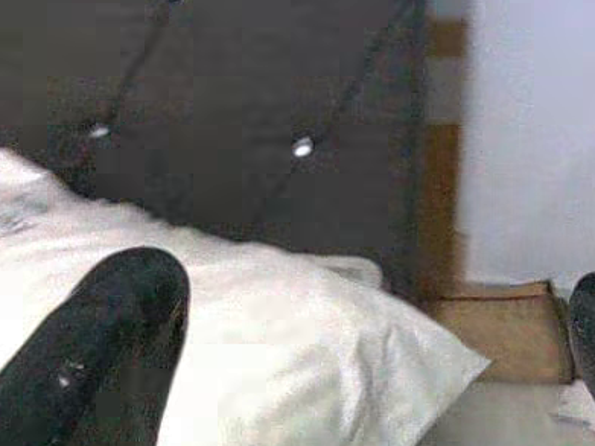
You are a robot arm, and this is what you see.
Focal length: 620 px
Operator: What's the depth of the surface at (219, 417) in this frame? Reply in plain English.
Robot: The surface at (219, 417) is at a depth of 41.6 centimeters.
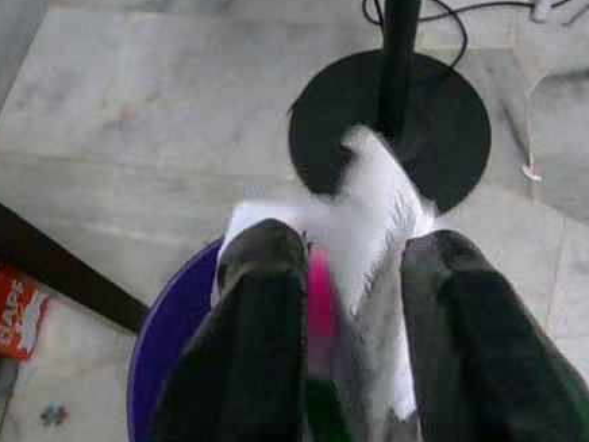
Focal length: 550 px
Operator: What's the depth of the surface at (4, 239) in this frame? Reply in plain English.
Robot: The surface at (4, 239) is at a depth of 42.6 centimeters.
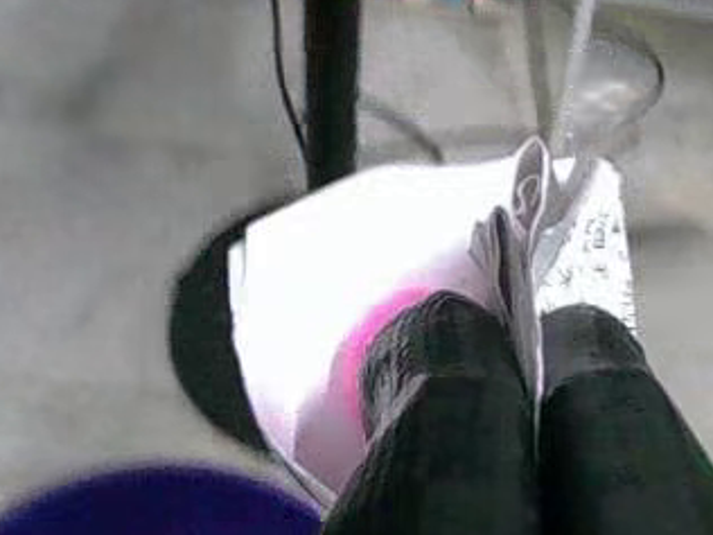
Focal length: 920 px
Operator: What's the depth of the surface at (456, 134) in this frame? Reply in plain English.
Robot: The surface at (456, 134) is at a depth of 99.0 centimeters.
